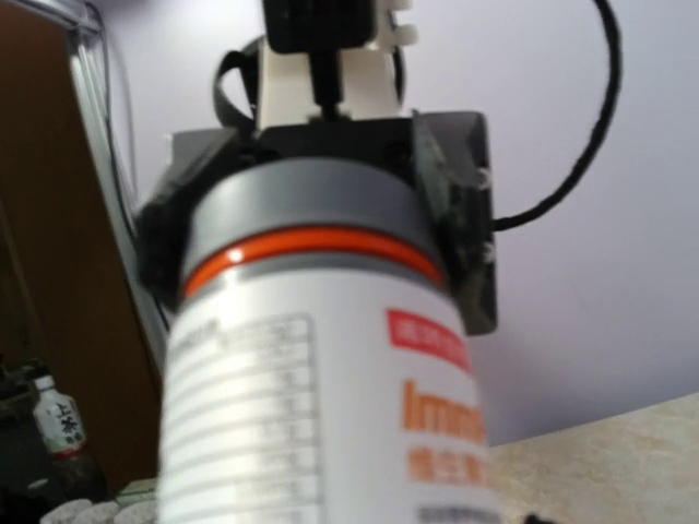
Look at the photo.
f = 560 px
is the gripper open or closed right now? it's closed around the lid of the big container.
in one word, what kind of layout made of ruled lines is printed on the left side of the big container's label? table
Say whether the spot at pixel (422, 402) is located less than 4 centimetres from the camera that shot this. no
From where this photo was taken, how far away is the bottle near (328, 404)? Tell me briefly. 6.6 centimetres.
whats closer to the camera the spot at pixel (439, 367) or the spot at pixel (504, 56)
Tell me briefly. Should be the spot at pixel (439, 367).
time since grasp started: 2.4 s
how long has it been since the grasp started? 2.4 s
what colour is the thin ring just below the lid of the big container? orange-red
